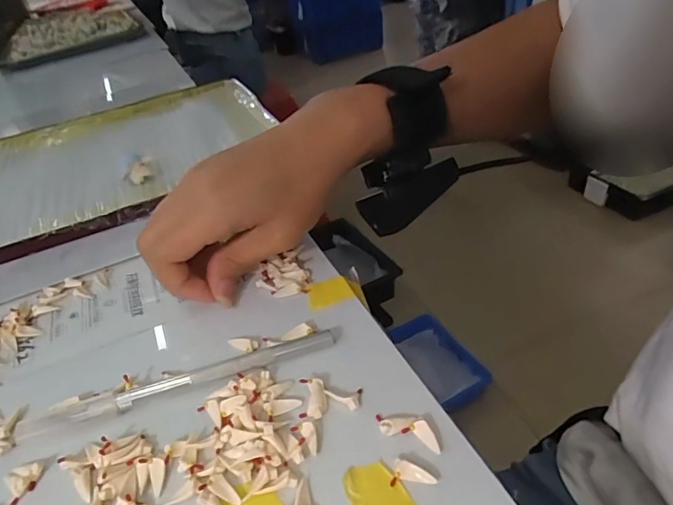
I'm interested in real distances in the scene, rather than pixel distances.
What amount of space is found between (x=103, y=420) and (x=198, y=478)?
6.0 cm

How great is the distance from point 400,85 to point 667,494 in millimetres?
252

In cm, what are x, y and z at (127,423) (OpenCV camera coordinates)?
(-9.5, 7.8, 20.8)

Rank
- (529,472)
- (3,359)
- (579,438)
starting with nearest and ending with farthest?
(3,359) < (579,438) < (529,472)

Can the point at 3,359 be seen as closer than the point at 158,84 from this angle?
Yes

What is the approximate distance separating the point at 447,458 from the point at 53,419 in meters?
0.17

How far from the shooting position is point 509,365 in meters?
1.16

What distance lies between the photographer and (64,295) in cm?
28.3

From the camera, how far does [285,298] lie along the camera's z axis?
0.860 feet

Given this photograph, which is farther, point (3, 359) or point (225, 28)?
point (225, 28)

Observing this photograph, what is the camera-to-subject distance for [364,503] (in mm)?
171

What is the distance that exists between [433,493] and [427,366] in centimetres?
100.4

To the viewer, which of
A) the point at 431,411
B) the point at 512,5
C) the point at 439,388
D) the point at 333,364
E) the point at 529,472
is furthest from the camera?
the point at 512,5

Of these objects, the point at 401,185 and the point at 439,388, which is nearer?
the point at 401,185

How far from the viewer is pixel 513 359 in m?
1.17

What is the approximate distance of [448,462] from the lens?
0.586 ft

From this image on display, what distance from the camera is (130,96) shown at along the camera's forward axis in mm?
804

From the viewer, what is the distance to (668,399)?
0.769ft

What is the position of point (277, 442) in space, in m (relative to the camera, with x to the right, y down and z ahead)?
(-0.024, 0.076, 0.187)

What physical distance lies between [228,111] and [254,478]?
1.355 ft

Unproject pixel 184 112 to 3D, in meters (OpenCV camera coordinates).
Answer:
(-0.157, -0.144, 0.484)

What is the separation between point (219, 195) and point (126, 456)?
0.401ft

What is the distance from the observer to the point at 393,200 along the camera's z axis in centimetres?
30.7
